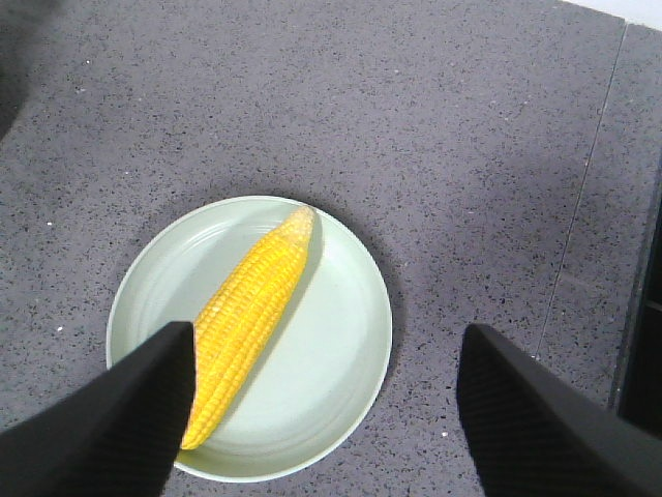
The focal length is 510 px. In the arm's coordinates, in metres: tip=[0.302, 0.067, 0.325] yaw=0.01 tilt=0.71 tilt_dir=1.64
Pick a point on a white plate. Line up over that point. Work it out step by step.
White plate: pixel (313, 383)
Where the gripper would land: (338, 397)
Error right in the picture ≈ -0.017 m
Error up in the picture ≈ 0.009 m
Picture right, in the arm's axes = (cos(yaw), sin(yaw)) = (cos(0.01), sin(0.01)) = (1.000, 0.010)
Picture up, in the arm's axes = (-sin(yaw), cos(yaw)) = (-0.010, 1.000)
Move = error right × picture right + error up × picture up = -0.017 × (1.000, 0.010) + 0.009 × (-0.010, 1.000) = (-0.017, 0.009) m
Goal = tip + move = (0.302, 0.067) + (-0.017, 0.009) = (0.285, 0.076) m
Distance to move = √((-0.017)² + 0.009²) = 0.019 m
Already lined up (within 0.02 m)? 0.019 < 0.02, so yes
